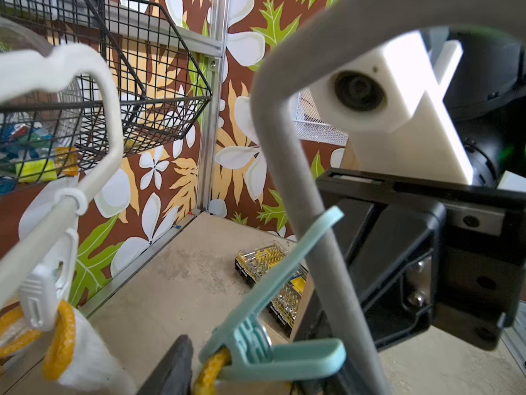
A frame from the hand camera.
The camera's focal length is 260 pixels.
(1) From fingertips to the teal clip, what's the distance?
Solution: Approximately 3.4 cm
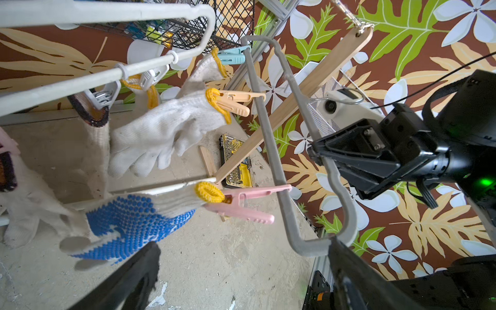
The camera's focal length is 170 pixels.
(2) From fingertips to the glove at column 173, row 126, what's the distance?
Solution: Approximately 19.1 cm
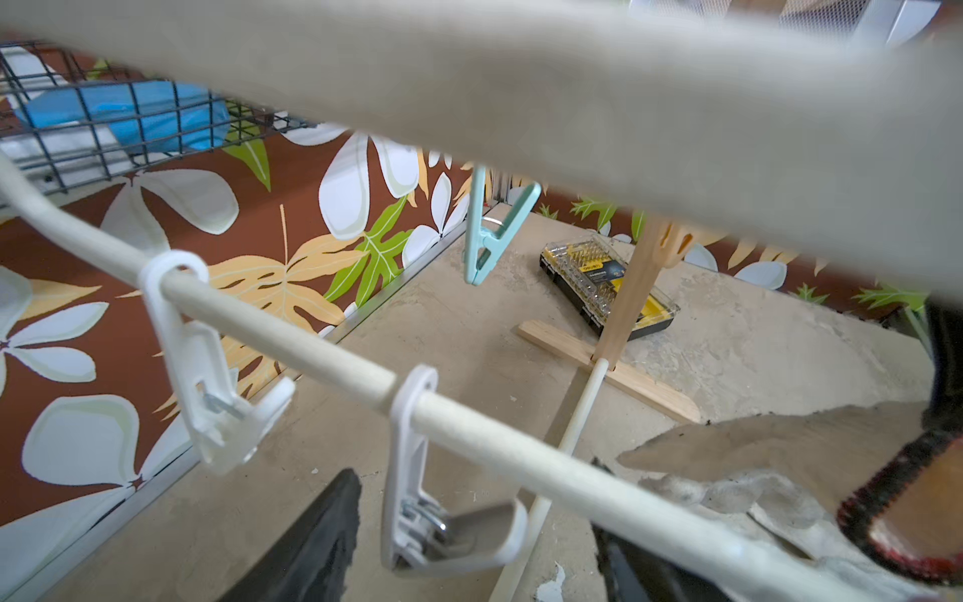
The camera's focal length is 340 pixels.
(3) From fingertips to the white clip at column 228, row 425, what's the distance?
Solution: Approximately 7.3 cm
